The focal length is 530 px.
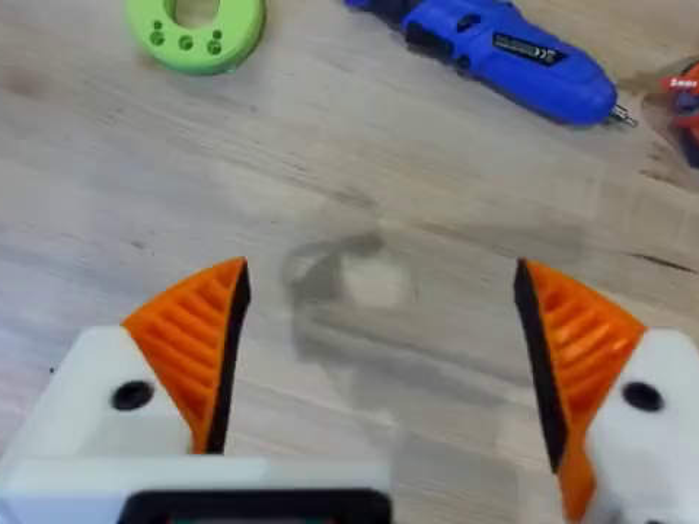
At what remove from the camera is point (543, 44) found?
0.34m

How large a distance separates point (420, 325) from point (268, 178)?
0.15 metres

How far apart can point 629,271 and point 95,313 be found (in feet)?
1.29

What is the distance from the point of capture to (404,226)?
0.39 metres

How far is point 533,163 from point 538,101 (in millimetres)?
48

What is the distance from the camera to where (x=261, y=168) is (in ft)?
1.27

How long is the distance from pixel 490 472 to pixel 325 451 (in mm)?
124

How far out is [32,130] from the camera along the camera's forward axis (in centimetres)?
38.6

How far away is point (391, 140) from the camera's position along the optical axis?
385 mm

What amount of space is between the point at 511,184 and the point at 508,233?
3.7 centimetres

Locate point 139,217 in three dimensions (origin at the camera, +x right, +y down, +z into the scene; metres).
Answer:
(-0.149, -0.032, 0.389)

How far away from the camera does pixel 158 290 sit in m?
0.39

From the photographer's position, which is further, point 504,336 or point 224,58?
point 504,336

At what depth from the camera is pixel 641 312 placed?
0.39m

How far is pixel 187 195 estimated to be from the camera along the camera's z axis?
388 mm

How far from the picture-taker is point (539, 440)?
0.39 metres

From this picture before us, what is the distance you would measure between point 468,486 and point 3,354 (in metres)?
0.35

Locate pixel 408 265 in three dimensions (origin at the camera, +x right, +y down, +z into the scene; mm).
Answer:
(44, 3, 389)

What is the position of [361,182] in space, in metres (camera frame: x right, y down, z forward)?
(0.009, -0.058, 0.387)

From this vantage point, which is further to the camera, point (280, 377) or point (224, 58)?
point (280, 377)
